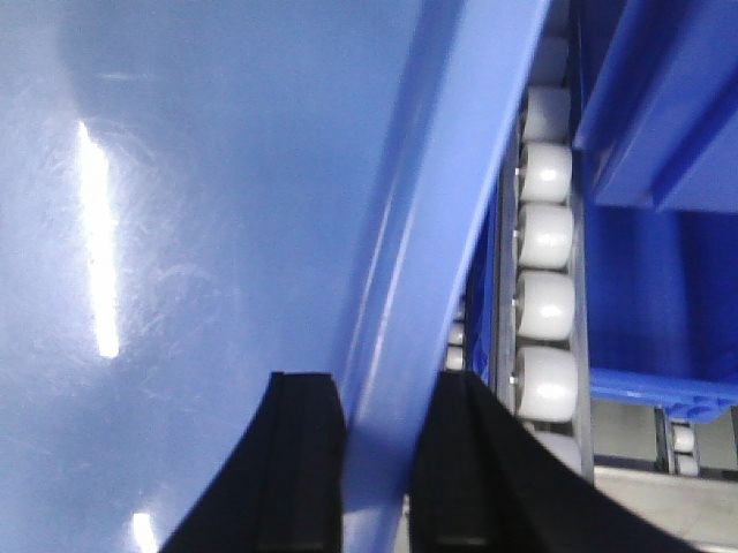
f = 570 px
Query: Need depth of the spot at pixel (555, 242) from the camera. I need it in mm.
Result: Depth: 275 mm.
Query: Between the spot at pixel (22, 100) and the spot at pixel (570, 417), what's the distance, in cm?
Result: Just about 26 cm.
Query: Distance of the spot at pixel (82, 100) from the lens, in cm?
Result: The depth is 22 cm.
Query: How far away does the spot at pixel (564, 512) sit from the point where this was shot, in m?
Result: Approximately 0.07 m.
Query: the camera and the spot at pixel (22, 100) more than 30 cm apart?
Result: no
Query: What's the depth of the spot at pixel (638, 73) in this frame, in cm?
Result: Its depth is about 23 cm.
